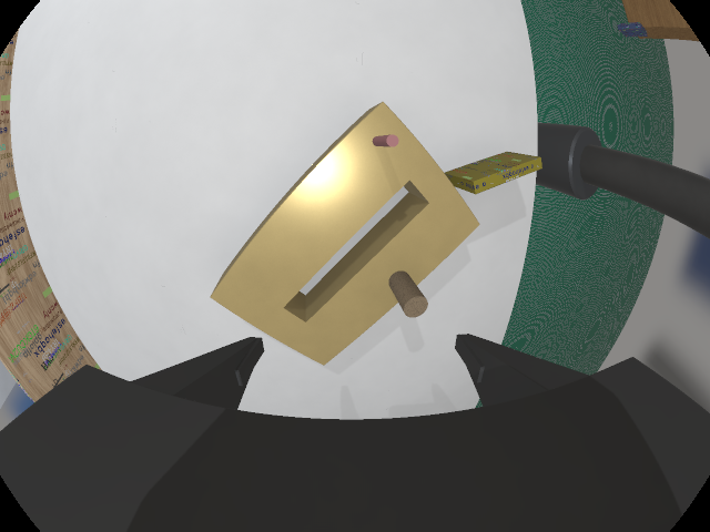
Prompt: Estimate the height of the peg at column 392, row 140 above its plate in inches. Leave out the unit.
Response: 1

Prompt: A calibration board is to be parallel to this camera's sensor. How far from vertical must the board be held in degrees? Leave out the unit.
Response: 62

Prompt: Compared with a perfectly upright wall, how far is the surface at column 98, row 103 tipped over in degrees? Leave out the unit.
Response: 90

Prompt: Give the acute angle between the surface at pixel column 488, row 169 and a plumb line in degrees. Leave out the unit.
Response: 1

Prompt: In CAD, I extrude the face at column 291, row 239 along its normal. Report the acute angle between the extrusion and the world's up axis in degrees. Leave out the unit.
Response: 0

